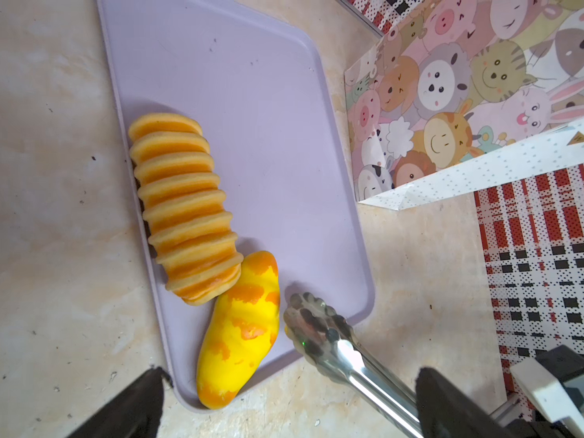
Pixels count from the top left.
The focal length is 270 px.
Side to side, the width of the yellow bun is about 6 centimeters.
Of the two, the lavender tray and the ribbed loaf, the farther is the lavender tray.
From the lens, the yellow bun is about 22 centimeters away.
